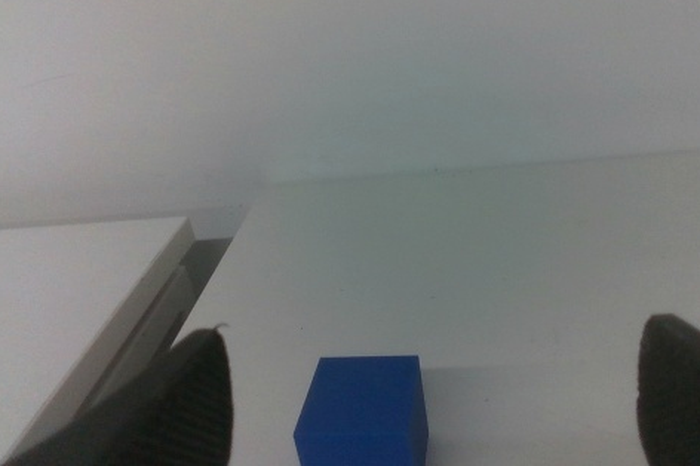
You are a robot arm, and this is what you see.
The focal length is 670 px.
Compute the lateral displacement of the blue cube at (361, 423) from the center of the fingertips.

Left 26 mm

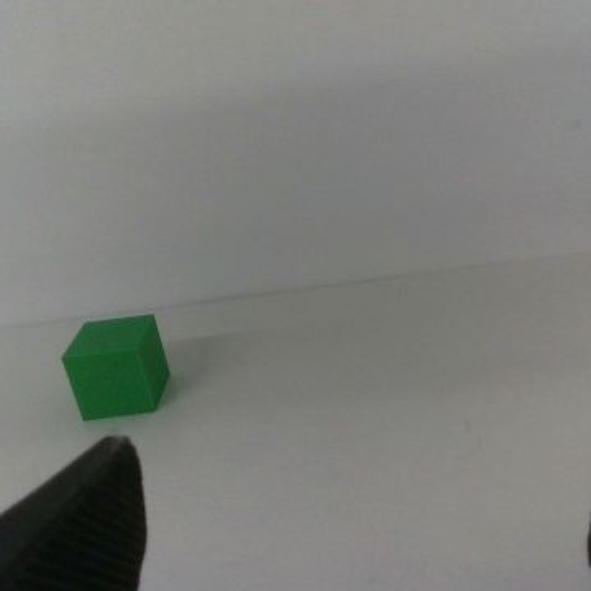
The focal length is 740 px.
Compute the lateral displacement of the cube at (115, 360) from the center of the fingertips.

Left 147 mm

